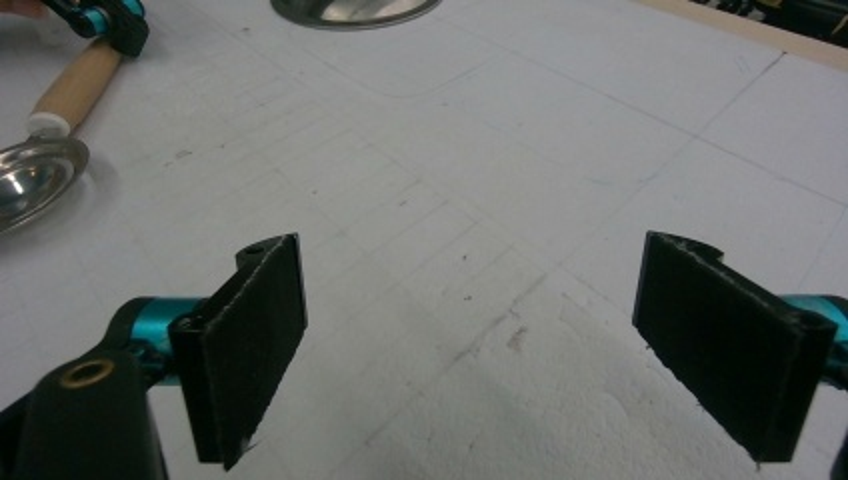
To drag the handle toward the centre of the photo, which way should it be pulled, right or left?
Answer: Right
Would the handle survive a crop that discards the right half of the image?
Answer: Yes
